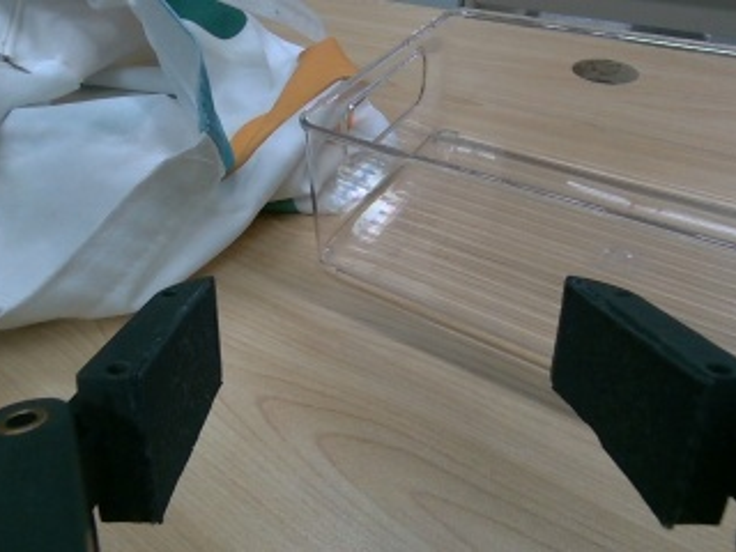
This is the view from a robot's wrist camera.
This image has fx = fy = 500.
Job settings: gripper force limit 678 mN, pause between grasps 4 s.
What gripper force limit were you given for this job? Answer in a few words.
678 mN
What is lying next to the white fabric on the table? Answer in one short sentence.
A clear plastic container is next to the white fabric.
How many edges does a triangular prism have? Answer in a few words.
Nine edges
Is the spot at pixel <293, 307> more in the foreground than the spot at pixel <668, 111>? Reply YES or NO.
YES
How far is the spot at pixel <396, 228> from me, looking through this camera? Round it. Answer in a sentence.
It's about 26 cm away.
Report the depth value at the spot at pixel <111, 362>. Round it. Tell me briefly.
7 cm from the camera.
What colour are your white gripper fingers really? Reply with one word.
Black
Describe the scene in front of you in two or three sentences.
My two dark gripper fingers are open above a light wood-grain surface. A see-through bin with a ribbed base sits toward the right, and a crumpled white cloth item with orange, green and blue-teal parts is on the left. A round metallic-looking disc can be seen toward the back of the surface.
What's the camera depth reading for the point at <31, 173>? Round it. Answer in a sentence.
That's 27 cm.
